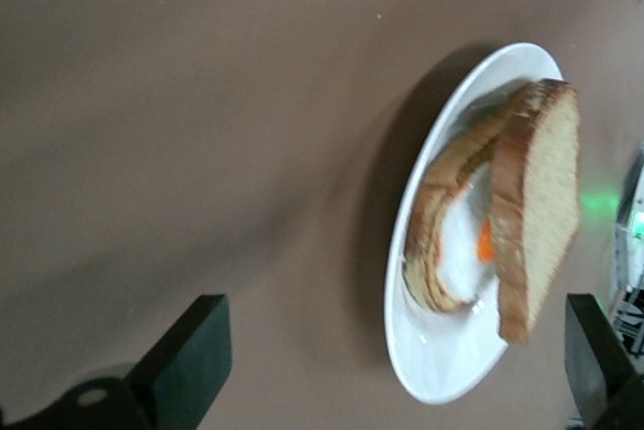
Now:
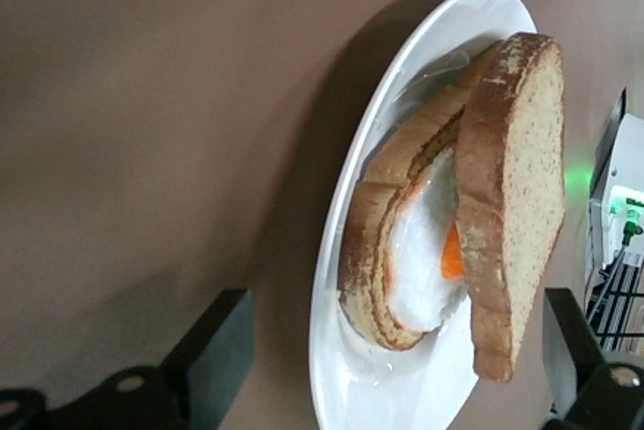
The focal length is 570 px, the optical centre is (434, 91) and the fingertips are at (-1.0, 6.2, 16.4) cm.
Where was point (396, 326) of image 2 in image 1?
[441, 292]
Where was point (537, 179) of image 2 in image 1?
[553, 191]
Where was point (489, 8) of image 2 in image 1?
[524, 59]
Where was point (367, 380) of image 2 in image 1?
[417, 334]
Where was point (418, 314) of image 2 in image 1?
[458, 286]
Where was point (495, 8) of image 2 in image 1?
[528, 59]
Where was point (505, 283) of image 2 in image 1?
[523, 265]
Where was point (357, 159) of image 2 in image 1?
[422, 166]
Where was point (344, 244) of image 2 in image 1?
[409, 224]
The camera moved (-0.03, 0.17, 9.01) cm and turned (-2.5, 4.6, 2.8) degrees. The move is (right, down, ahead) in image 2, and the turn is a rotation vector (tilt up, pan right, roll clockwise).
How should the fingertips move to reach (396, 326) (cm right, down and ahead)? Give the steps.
Same point in image 1: (441, 292)
Lens distortion: small
Corrected for the turn = (441, 292) rotated by (2.5, -4.6, -2.8) degrees = (405, 265)
Shift in y = 265 − 326 = -61 px
Pixels from centre = 265 − 91 = 174 px
Depth = (focal length × move down − pixels from centre × move ahead) ÷ shift = (570 × 0.17 − 174 × 9.01) ÷ (-61) = (96.9 − 1567.74) ÷ (-61) = -1470.84 ÷ (-61) = 24.1 cm
Right of the camera = (x − centre x) × depth ÷ focal length = (396 − 434) × 24.1 ÷ 570 = -1.6 cm
Down from the camera = (y − centre y) × depth ÷ focal length = (326 − 91) × 24.1 ÷ 570 = 9.9 cm
Offset = (right, down, depth) − fingertips = (-1.6, 9.9, 24.1) − (-1.0, 6.2, 16.4) = (-0.6, 3.7, 7.7) cm
If I closed now, would that point be between the fingertips? no
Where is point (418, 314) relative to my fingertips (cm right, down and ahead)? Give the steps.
Same point in image 1: (458, 286)
Lens distortion: small
Corrected for the turn = (458, 286) rotated by (2.5, -4.6, -2.8) degrees = (421, 258)
Shift in y = 258 − 314 = -56 px
Pixels from centre = 258 − 91 = 167 px
Depth = (focal length × move down − pixels from centre × move ahead) ÷ shift = (570 × 0.17 − 167 × 9.01) ÷ (-56) = (96.9 − 1504.67) ÷ (-56) = -1407.77 ÷ (-56) = 25.1 cm
Right of the camera = (x − centre x) × depth ÷ focal length = (418 − 434) × 25.1 ÷ 570 = -0.7 cm
Down from the camera = (y − centre y) × depth ÷ focal length = (314 − 91) × 25.1 ÷ 570 = 9.8 cm
Offset = (right, down, depth) − fingertips = (-0.7, 9.8, 25.1) − (-1.0, 6.2, 16.4) = (0.3, 3.6, 8.7) cm
If I closed now, would that point be between the fingertips? no
